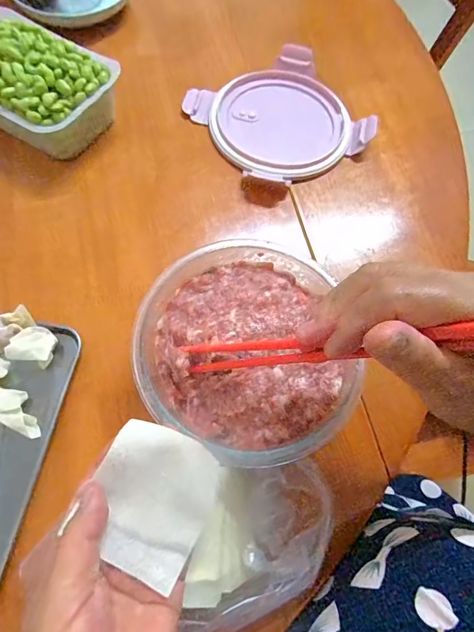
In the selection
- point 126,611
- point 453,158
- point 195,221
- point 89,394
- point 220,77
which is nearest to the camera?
point 126,611

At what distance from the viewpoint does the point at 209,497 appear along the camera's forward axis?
0.219 metres

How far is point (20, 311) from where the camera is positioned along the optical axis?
1.009ft

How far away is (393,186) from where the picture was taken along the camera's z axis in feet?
1.366

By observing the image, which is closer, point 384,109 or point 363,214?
point 363,214

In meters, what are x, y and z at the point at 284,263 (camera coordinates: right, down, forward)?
(0.039, -0.043, 0.303)

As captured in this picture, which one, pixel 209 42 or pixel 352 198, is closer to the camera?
pixel 352 198

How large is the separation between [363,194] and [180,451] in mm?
339

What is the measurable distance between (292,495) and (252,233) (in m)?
0.247

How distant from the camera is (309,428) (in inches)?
10.00

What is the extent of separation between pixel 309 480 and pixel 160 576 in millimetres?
126

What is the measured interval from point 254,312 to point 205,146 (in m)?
0.239

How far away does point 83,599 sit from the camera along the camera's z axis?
0.170m

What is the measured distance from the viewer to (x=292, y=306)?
0.292 metres

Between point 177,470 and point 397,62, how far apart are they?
595mm

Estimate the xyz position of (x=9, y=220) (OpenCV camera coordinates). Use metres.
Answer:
(-0.230, -0.096, 0.371)

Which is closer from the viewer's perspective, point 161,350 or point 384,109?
point 161,350

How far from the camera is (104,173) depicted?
40.2cm

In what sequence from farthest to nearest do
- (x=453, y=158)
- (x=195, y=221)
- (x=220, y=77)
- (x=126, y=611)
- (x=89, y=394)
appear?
(x=220, y=77)
(x=453, y=158)
(x=195, y=221)
(x=89, y=394)
(x=126, y=611)

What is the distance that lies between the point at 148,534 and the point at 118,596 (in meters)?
0.033

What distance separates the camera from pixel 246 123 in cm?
43.8

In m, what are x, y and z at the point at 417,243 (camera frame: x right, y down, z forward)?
(0.193, -0.077, 0.394)

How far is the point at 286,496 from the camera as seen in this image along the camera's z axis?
0.270m
